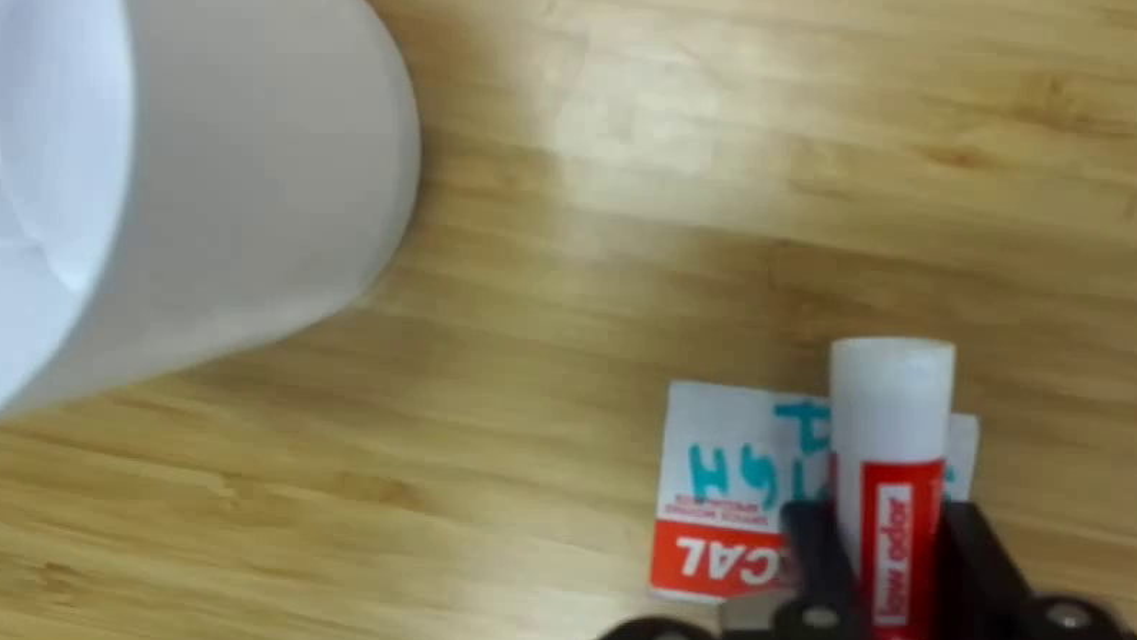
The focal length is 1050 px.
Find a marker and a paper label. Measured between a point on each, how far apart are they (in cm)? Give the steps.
Marker: at (893, 372), depth ≈ 15.4 cm
Paper label: at (747, 437), depth ≈ 17.9 cm
Difference across the image ≈ 2.2 cm
Depth difference = 17.9 − 15.4 = 2.5 cm
Distance = √(difference across the image² + depth difference²) = √(2.2² + 2.5²) = 3.3 cm
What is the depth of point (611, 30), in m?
0.17
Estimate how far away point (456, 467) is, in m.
0.19
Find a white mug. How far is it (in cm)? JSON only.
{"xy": [42, 153], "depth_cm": 17.3}
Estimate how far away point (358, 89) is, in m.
0.15
